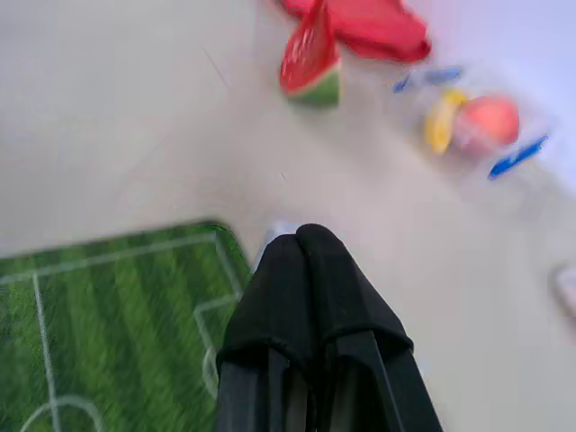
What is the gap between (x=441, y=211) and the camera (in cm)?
36.3

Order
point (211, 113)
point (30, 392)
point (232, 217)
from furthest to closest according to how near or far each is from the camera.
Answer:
point (211, 113), point (232, 217), point (30, 392)

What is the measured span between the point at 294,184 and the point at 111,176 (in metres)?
0.15

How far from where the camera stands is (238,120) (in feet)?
1.14

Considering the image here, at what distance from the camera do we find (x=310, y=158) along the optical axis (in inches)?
13.65

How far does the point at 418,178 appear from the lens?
0.38 meters

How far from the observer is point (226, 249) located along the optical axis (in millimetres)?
251

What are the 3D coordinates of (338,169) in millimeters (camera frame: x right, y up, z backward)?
(55, 45, -349)

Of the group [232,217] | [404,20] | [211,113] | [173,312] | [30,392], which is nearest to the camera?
[30,392]

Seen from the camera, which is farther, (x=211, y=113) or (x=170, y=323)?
(x=211, y=113)

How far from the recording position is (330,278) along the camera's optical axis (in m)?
0.07

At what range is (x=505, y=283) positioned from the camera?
1.086 ft

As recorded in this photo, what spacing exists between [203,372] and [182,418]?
0.03 m

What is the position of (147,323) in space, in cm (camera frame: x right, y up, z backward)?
(-7.8, -6.2, -20.4)

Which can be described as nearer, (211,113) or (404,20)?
(211,113)

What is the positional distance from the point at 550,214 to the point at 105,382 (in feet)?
1.58

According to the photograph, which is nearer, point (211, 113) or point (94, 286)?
point (94, 286)

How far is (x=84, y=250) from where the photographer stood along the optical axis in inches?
8.68

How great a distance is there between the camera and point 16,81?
0.28 m

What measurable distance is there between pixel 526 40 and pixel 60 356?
0.67m

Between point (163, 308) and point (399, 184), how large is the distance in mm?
260

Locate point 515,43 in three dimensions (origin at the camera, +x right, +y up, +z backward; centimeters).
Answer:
(35.3, 26.2, -53.3)

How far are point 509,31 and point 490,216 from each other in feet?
1.12
